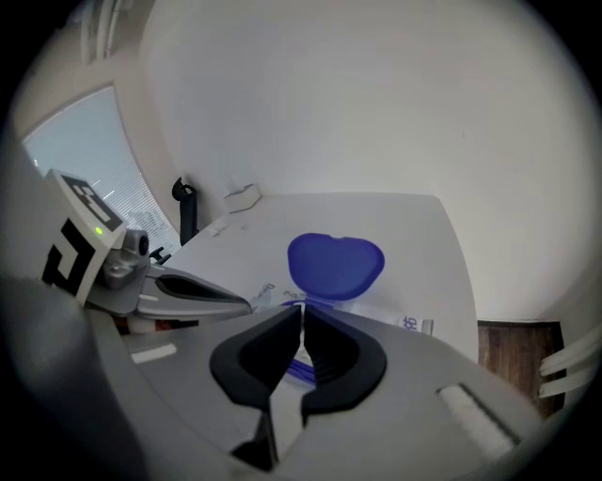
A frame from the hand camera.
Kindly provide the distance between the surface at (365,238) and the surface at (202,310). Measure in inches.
The Euclidean distance from the surface at (365,238) to the surface at (202,310) measures 10.2in.
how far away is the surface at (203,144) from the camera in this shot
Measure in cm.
Looking through the camera, the surface at (203,144) is about 56.8cm away.
